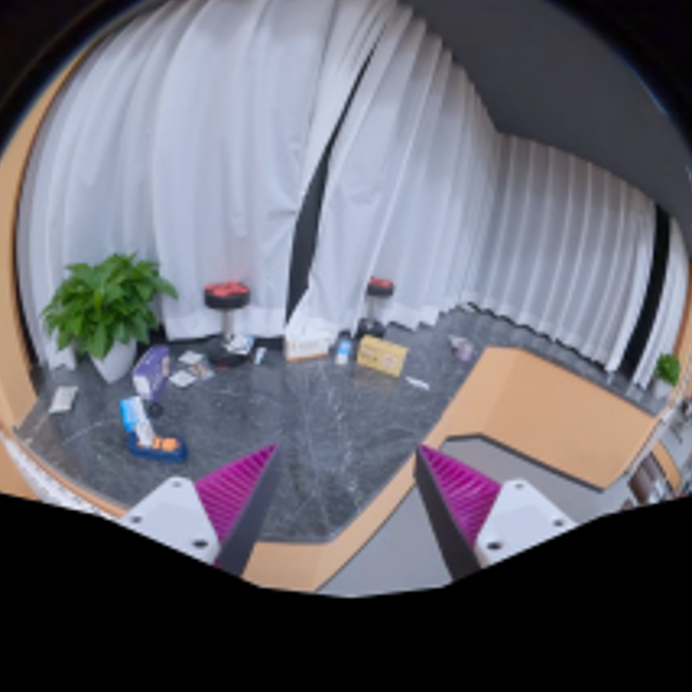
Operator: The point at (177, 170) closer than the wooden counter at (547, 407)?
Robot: Yes.
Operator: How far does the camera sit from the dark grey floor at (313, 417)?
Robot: I'd say 81.0 cm.
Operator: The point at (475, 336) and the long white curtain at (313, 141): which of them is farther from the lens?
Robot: The point at (475, 336) is further away.
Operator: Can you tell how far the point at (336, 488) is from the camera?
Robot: 59.8 cm.
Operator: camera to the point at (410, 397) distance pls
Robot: Around 96.8 cm.
